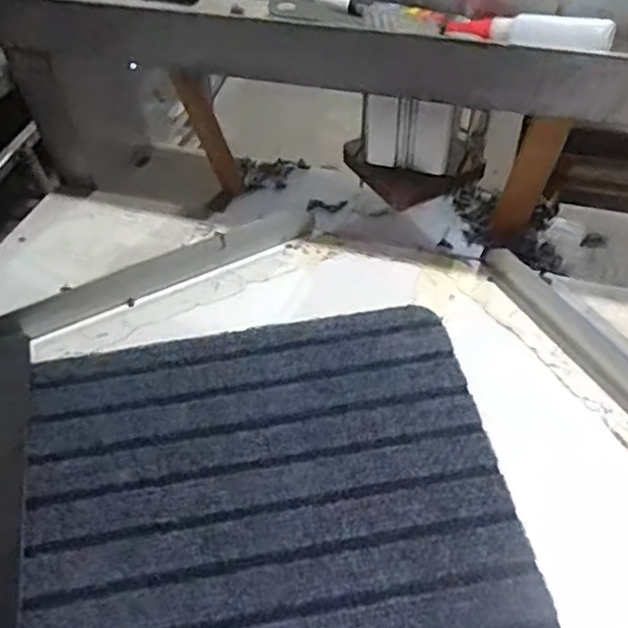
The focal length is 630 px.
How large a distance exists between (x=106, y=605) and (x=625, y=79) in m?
0.497

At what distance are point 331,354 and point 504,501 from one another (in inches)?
6.98

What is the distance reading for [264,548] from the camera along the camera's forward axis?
0.420 m

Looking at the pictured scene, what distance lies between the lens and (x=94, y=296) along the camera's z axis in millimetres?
577

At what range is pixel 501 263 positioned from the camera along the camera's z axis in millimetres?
576

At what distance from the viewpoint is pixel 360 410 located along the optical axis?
0.486 meters

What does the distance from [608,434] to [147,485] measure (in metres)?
0.345

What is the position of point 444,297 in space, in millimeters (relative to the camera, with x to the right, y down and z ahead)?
(119, -15, 571)

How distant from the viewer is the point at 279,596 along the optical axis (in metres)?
0.398

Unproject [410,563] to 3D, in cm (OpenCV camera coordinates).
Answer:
(6.3, 16.3, 40.8)

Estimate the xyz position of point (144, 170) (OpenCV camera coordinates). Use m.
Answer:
(-0.207, -0.176, 0.772)

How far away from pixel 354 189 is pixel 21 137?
2.532 feet

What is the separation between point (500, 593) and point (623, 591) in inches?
3.15

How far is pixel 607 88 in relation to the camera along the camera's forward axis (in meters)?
0.448

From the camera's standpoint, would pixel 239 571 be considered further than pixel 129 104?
No

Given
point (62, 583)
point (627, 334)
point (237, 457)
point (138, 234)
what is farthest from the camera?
point (138, 234)

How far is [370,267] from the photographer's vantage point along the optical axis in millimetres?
601

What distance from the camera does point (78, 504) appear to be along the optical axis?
44.4 cm

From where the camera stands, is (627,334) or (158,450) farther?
(627,334)

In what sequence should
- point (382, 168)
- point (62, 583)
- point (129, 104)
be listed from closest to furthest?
point (62, 583), point (382, 168), point (129, 104)

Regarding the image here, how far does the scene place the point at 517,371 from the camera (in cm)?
51.3

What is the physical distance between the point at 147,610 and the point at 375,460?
0.596ft
